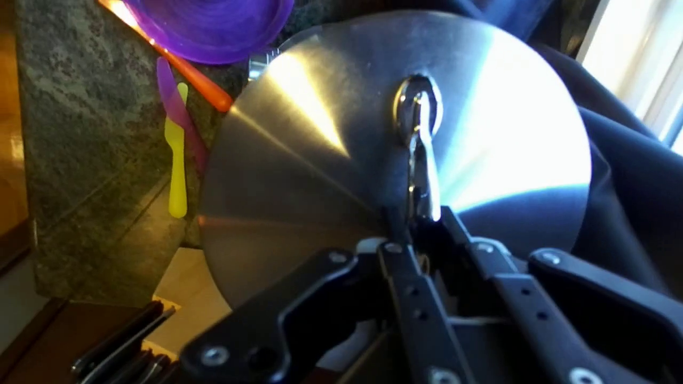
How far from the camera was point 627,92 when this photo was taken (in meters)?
0.43

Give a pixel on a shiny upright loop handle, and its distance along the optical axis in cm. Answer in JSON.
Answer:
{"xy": [422, 160], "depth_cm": 15.4}

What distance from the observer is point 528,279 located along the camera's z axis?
103 millimetres

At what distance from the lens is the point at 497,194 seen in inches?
6.91

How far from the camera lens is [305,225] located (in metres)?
0.17

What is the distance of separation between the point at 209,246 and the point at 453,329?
12.0cm

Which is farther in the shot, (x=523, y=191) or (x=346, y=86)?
(x=523, y=191)

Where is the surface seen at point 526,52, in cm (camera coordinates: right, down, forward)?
(7.4, -5.7, 15.8)

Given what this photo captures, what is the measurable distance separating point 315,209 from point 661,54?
0.45 meters

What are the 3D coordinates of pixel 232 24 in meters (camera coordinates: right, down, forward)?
(-0.125, -0.189, 0.437)

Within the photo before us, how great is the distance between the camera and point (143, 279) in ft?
1.80

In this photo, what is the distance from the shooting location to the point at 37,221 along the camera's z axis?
0.50 meters

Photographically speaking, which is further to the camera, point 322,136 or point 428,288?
point 322,136

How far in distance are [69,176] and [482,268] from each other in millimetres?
532

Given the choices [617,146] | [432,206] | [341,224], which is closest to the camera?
[432,206]

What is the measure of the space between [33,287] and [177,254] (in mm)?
240

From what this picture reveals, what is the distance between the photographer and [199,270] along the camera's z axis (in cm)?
49.0

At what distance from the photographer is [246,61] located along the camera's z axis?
45.3 centimetres
